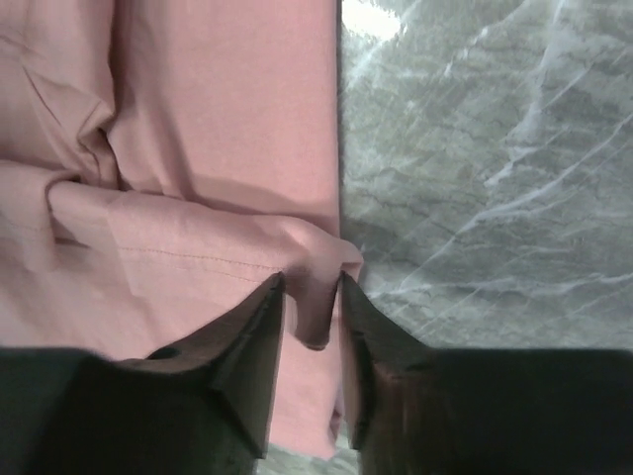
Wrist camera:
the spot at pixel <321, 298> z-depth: 15.4 centimetres
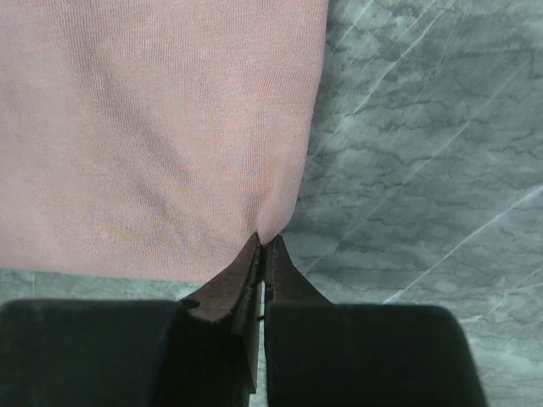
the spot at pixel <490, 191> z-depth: 12.9 centimetres
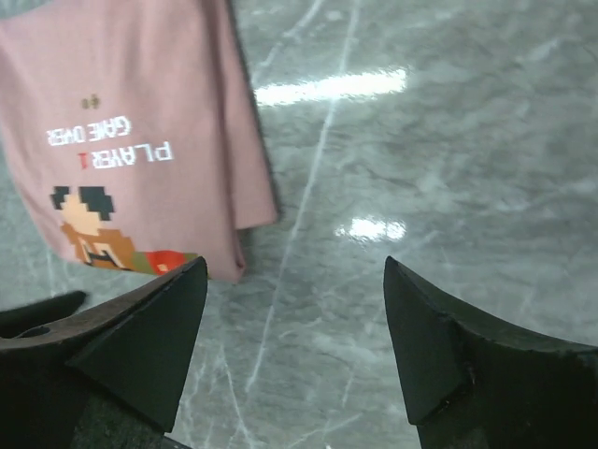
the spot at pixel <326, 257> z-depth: 24.9 centimetres
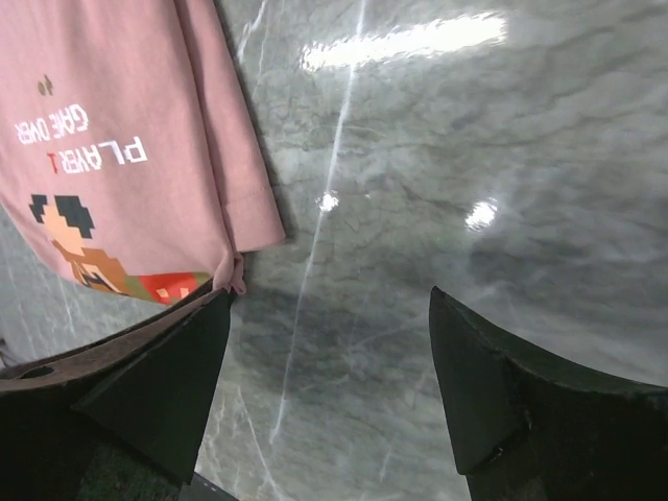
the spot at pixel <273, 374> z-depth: 26.2 centimetres
